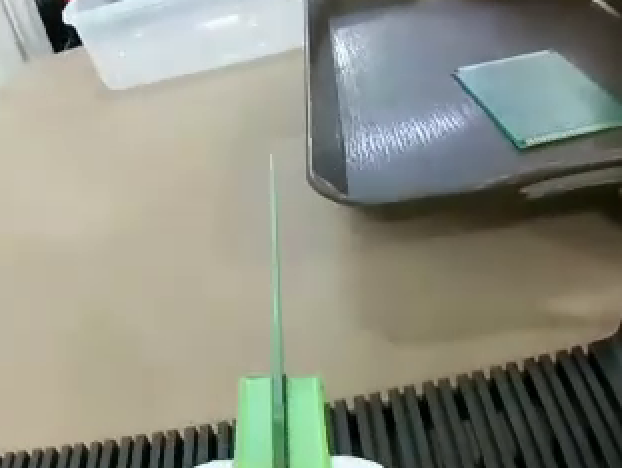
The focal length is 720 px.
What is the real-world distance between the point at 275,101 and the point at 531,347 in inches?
15.12

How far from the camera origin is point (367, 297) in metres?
0.410

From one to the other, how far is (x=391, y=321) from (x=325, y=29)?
0.314m

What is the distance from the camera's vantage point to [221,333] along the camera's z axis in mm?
407

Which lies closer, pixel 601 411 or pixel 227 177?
pixel 601 411

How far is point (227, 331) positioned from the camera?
40.8 cm

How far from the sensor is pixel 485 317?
1.234ft

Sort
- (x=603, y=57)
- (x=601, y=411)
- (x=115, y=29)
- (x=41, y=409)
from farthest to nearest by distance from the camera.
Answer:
(x=115, y=29) > (x=603, y=57) > (x=41, y=409) > (x=601, y=411)

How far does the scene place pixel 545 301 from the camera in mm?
374

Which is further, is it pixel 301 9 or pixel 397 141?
pixel 301 9

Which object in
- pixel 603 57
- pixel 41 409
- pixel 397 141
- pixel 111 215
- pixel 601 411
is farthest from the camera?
pixel 111 215

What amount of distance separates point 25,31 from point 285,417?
222.1 centimetres

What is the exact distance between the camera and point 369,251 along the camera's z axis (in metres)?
0.446

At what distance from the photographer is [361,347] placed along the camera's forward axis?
1.235 feet

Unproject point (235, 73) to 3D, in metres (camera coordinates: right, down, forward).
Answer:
(-0.079, -0.169, 0.742)

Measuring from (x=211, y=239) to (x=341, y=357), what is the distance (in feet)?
0.513

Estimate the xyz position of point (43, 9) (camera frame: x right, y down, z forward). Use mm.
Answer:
(-912, -771, 2270)

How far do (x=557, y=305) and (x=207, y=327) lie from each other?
19.7 centimetres

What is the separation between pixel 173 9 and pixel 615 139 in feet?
1.565

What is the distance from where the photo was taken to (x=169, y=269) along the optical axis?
0.470 metres

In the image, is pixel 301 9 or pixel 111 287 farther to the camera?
pixel 301 9

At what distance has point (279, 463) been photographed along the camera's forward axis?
5.52 inches

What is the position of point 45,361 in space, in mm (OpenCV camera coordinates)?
(-161, 78, 413)
